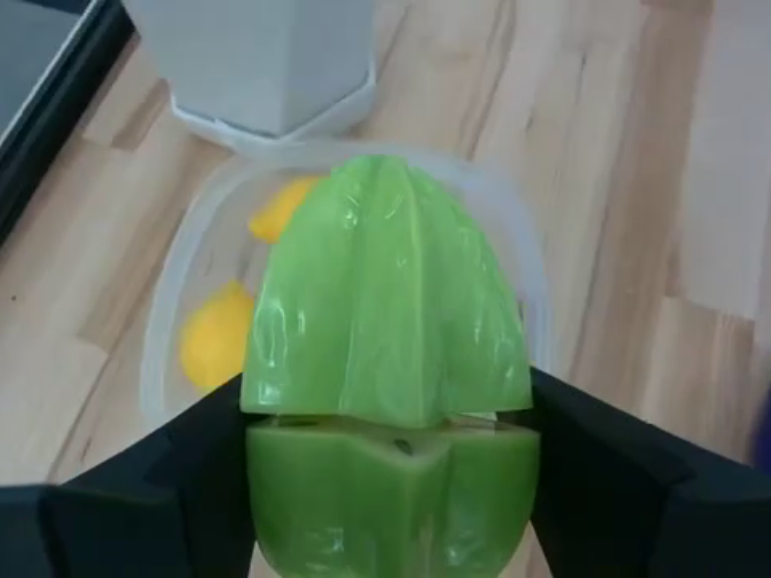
Question: Quick one: in the hand's frame, is the ribbed green toy fruit @ (389,347) up or down from the tool line, and how far in centimetres?
Answer: 2.1 cm up.

